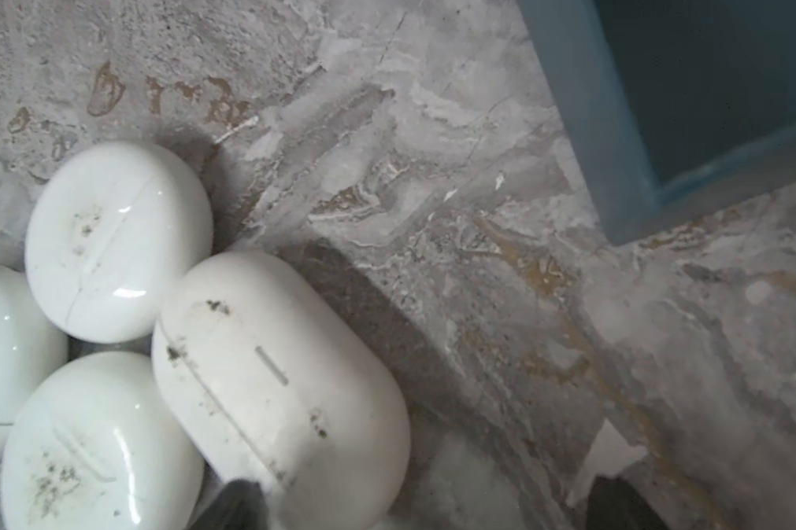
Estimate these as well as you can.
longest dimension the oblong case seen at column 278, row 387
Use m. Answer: 0.064 m
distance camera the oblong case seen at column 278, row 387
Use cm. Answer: 10.6 cm
